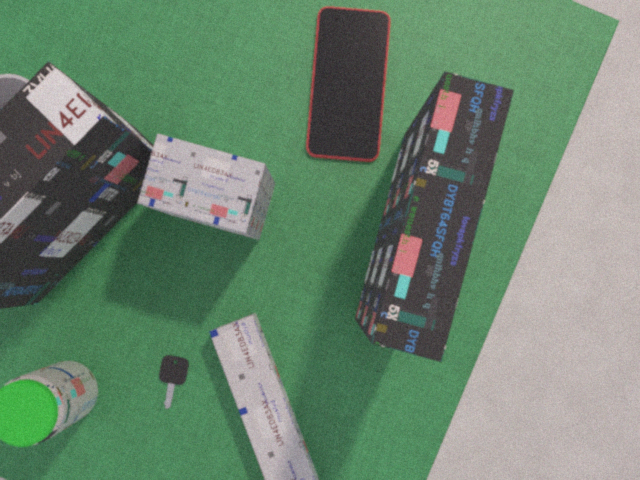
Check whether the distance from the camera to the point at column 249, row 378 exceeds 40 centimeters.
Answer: yes
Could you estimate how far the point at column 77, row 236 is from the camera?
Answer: Approximately 78.3 centimeters.
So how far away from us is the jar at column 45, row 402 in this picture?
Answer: Approximately 72.4 centimeters.
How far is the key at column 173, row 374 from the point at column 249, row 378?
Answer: I get 8.7 centimeters.
